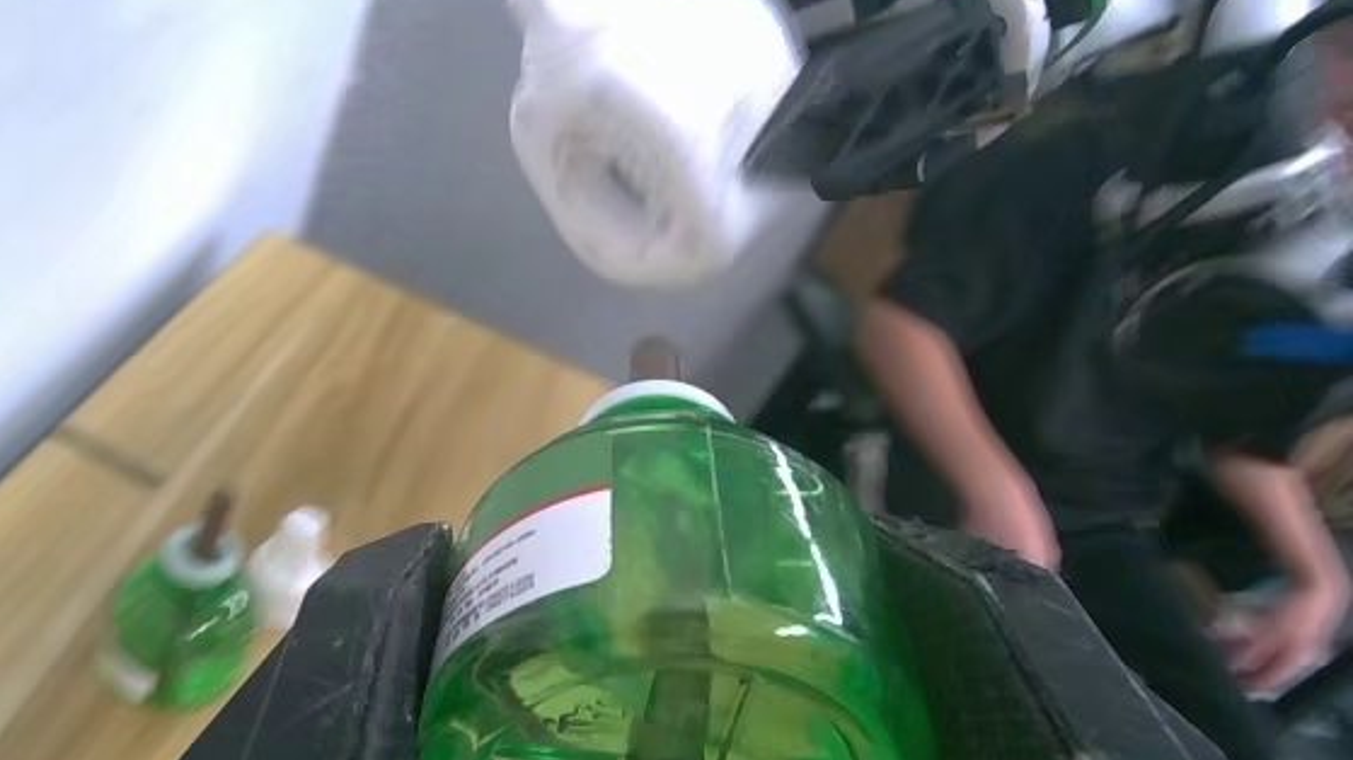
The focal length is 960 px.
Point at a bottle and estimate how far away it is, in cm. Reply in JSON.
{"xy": [671, 732], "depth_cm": 7.5}
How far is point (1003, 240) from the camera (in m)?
0.74
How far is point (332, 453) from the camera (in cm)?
40.4
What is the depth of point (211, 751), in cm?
6.5
